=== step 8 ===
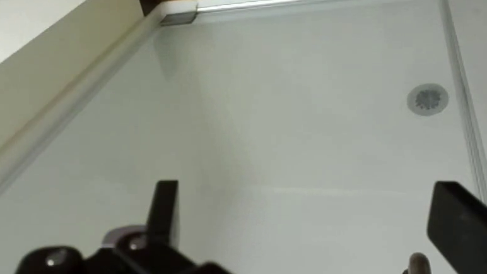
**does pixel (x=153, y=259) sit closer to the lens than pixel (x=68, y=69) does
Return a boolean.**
true

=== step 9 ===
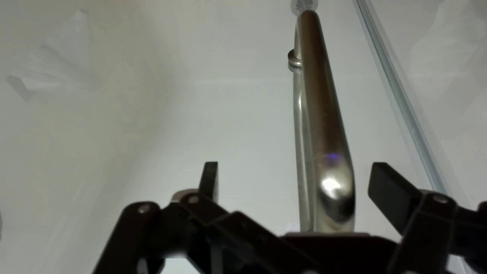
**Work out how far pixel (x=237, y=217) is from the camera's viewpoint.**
9.6 centimetres

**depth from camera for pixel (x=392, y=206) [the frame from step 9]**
13.6 centimetres

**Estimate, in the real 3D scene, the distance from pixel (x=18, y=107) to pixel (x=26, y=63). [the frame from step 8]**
9.0 centimetres

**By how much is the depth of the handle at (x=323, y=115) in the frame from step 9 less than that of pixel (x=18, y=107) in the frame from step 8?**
72.2 centimetres

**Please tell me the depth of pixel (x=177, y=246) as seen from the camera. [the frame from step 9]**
11.4 centimetres

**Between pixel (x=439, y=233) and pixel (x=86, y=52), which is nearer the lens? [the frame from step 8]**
pixel (x=439, y=233)

